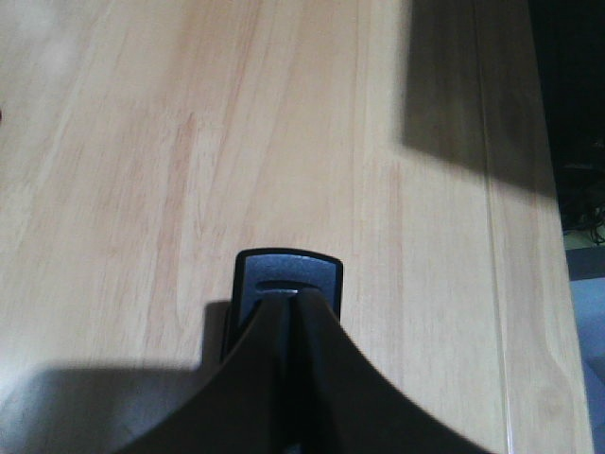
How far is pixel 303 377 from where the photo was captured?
91 millimetres

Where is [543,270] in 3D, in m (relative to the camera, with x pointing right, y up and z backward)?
(0.127, -0.031, -0.236)

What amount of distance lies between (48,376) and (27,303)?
0.104 feet

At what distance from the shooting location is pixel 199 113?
246 millimetres

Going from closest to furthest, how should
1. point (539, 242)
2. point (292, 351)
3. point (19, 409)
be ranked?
point (292, 351)
point (19, 409)
point (539, 242)

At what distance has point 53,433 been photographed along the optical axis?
179 millimetres

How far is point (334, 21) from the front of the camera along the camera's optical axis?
0.288 meters

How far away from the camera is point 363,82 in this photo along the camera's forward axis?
271 mm

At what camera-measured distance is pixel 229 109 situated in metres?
0.250

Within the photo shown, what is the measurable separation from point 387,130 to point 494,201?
0.068 meters

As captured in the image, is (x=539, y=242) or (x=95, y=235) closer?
(x=95, y=235)

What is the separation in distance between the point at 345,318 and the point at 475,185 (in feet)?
0.341

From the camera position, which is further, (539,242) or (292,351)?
(539,242)

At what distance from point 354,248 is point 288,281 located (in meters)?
0.106

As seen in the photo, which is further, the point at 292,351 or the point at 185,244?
the point at 185,244

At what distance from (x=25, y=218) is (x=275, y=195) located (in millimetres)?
112

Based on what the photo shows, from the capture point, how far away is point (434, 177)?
25.0 cm

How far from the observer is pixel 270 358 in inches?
3.32

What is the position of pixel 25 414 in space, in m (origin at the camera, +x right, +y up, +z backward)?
(-0.100, -0.078, -0.180)

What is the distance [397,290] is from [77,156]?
16.4 centimetres

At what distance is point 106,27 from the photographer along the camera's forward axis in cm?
26.2

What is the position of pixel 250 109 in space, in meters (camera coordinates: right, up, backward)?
(-0.021, 0.053, -0.252)

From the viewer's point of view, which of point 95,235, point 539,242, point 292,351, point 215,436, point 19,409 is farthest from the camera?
point 539,242
